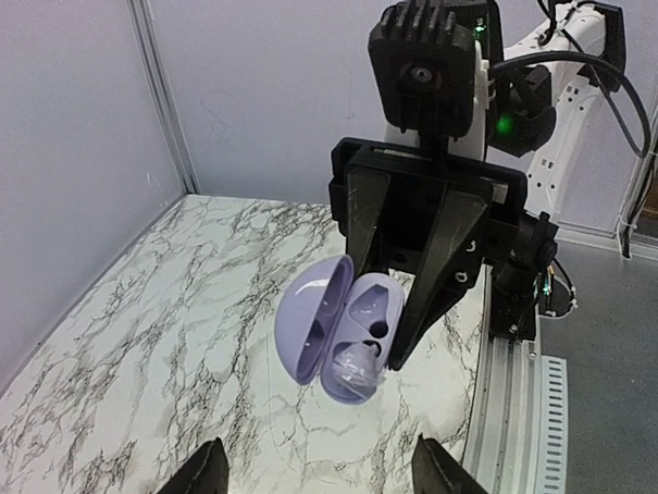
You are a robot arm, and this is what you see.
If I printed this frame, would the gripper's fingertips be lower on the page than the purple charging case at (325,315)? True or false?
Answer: True.
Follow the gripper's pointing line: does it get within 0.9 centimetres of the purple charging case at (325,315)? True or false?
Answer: False.
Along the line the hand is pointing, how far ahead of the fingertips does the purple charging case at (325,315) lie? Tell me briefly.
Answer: Approximately 4 centimetres.
